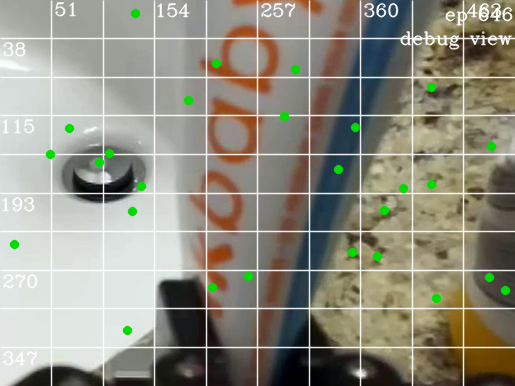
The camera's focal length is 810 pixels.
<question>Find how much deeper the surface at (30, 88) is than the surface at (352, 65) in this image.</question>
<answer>0.407 m</answer>
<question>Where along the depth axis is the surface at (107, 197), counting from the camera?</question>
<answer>0.478 m</answer>
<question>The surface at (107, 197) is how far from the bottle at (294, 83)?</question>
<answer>0.374 m</answer>
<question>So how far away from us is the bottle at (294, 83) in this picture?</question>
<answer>0.116 m</answer>
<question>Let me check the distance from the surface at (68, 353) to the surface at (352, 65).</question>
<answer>0.308 m</answer>
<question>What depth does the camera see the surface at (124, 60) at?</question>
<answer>0.514 m</answer>
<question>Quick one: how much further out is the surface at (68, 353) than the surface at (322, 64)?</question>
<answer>0.274 m</answer>
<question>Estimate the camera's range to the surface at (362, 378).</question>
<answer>0.130 m</answer>
